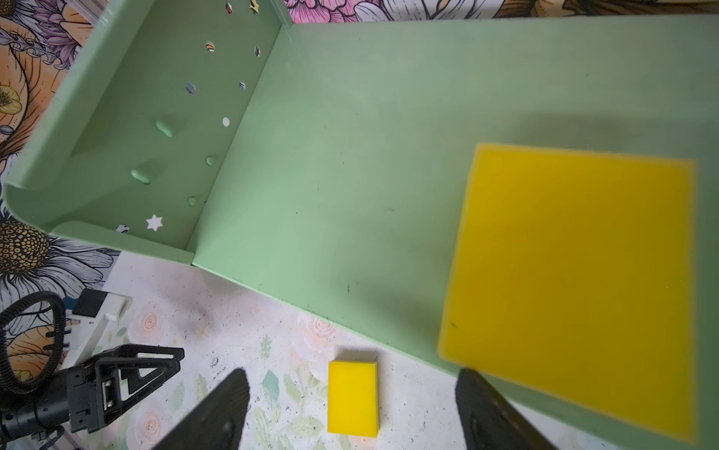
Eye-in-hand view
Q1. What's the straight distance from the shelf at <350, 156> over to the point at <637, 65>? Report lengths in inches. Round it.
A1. It's about 6 inches.

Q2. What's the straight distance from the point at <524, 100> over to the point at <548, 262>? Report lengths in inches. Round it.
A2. It's about 4 inches.

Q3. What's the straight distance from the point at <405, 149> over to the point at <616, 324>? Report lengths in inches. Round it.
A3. It's about 5 inches.

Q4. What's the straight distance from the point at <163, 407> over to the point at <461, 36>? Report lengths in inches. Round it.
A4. It's about 26 inches.

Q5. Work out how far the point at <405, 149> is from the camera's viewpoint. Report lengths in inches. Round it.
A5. The depth is 6 inches.

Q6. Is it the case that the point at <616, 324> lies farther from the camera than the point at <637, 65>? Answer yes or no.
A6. No.

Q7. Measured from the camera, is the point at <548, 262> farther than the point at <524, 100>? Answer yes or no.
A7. No.

